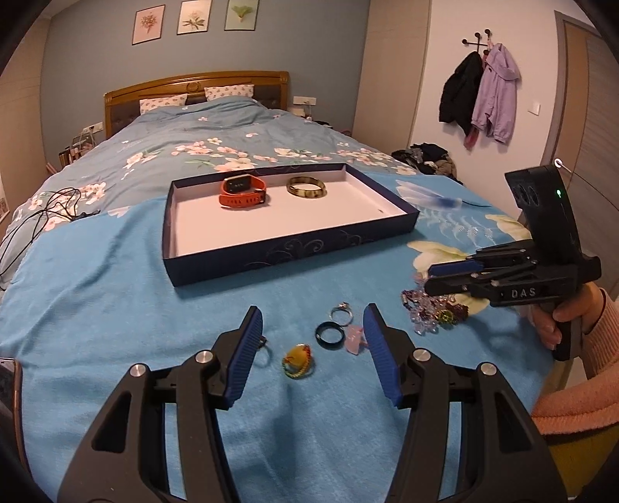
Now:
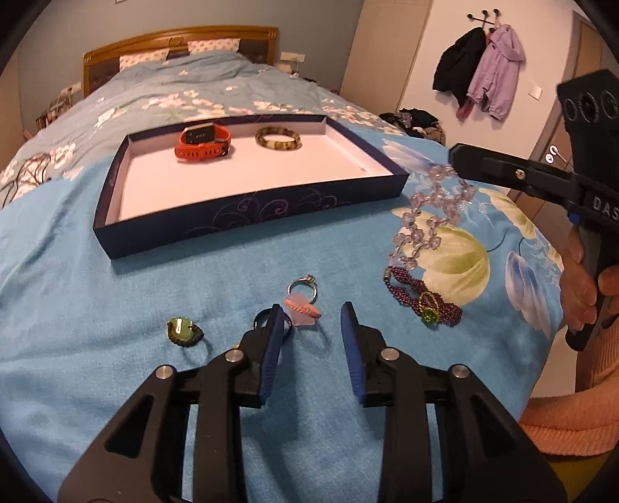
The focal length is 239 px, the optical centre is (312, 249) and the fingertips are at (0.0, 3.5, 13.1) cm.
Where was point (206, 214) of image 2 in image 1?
[259, 252]
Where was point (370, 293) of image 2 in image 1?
[394, 310]
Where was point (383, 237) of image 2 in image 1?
[402, 266]
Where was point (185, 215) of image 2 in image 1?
[241, 252]
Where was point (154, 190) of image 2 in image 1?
[205, 231]
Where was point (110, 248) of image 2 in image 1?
[174, 277]
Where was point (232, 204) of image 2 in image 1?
[280, 244]
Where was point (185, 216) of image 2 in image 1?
[241, 253]
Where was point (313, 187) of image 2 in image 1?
[342, 228]
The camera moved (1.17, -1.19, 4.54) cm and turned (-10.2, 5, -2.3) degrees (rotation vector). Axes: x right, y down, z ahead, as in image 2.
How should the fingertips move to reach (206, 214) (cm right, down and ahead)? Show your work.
Same point in image 1: (259, 252)
Lens distortion: too large to triangulate
Depth by eye: about 15.4 cm
Right of the camera: about -7.4 cm
Down from the camera: about -2.4 cm
Offset = (right, down, depth) - fingertips = (-7.4, -2.4, 15.4) - (0.0, 3.5, 13.1) = (-7.4, -5.9, 2.3) cm
Is that point where the fingertips would close? no
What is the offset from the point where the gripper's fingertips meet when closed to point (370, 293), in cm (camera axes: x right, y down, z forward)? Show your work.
Same point in image 1: (394, 310)
Lens distortion: too large to triangulate
Depth by eye: about 16.3 cm
Right of the camera: about 4.1 cm
Down from the camera: about 3.1 cm
Offset = (right, down, depth) - fingertips = (4.1, 3.1, 16.3) - (0.0, 3.5, 13.1) = (4.1, -0.4, 3.2) cm
Is that point where the fingertips would close? no
